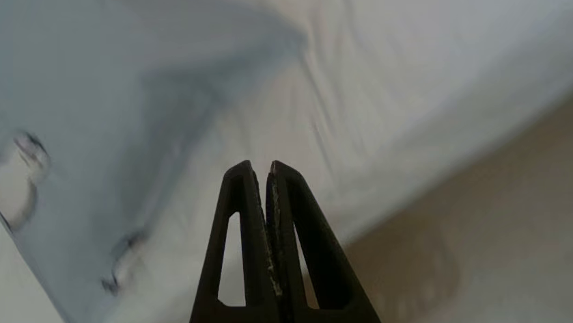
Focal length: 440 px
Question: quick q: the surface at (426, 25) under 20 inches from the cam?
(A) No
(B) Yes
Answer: (B) Yes

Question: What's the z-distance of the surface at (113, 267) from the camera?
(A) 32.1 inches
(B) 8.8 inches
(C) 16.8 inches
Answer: (C) 16.8 inches

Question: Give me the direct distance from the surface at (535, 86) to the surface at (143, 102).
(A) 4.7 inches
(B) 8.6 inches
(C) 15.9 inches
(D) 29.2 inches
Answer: (C) 15.9 inches

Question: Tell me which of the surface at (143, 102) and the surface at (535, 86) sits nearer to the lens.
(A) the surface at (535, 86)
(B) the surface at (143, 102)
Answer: (B) the surface at (143, 102)

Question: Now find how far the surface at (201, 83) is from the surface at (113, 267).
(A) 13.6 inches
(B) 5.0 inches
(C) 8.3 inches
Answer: (C) 8.3 inches

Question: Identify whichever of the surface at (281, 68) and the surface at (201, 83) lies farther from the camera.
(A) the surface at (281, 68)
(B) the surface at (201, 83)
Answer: (A) the surface at (281, 68)

